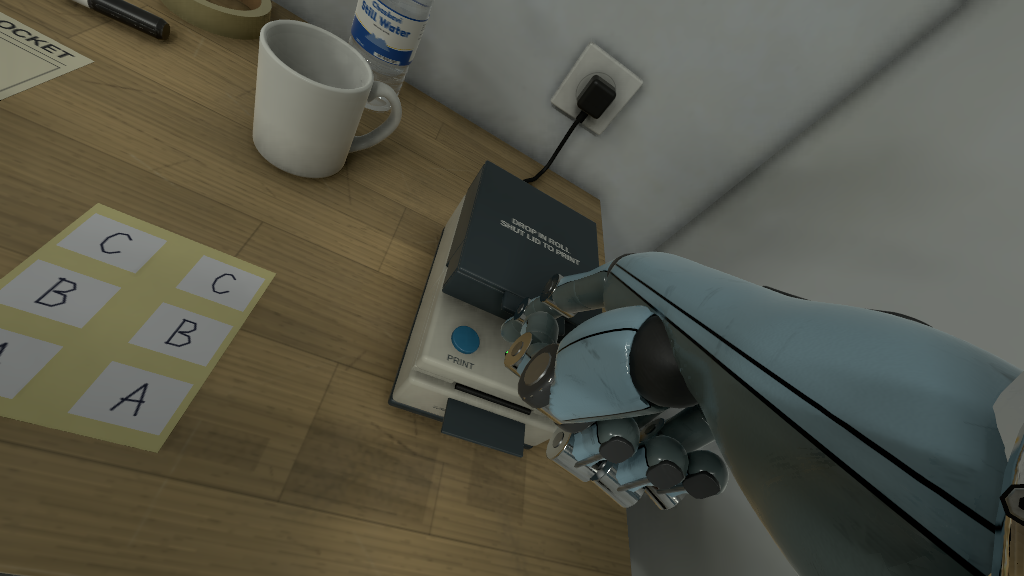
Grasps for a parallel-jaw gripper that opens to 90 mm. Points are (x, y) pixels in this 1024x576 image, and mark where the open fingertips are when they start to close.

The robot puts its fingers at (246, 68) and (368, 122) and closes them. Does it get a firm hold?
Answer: Yes

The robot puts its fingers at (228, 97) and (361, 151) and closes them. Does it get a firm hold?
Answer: No

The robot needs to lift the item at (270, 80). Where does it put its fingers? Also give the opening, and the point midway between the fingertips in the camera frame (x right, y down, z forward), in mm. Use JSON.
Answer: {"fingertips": [[249, 64], [370, 111]], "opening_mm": 90, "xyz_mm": [-161, -161, 330]}

